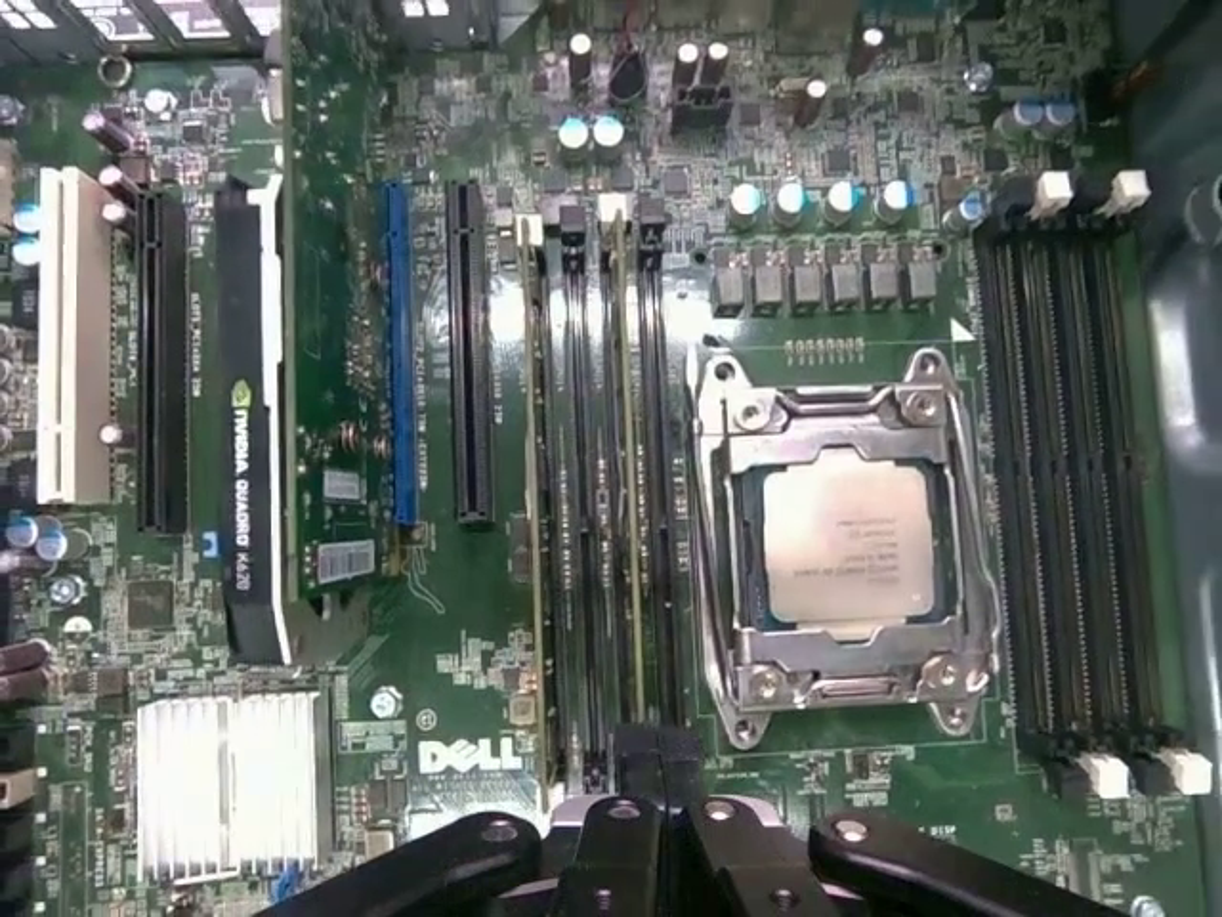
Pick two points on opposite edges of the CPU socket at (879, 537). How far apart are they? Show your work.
Actual size ~ 7.5 cm
Edges: (696, 549), (984, 531)
Size in pixels = sqrt((984 - 696)**2 + (549 - 531)**2) = 289 px
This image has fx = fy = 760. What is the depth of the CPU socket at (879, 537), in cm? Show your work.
Distance = focal length * actual size / size in pixels = 760 * 7.5 / 289 = 19.7 cm
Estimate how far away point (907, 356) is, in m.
0.205
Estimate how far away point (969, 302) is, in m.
0.207
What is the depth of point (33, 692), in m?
0.192
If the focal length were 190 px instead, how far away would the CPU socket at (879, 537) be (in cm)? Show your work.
Distance = focal length * actual size / size in pixels = 190 * 7.5 / 289 = 4.9 cm
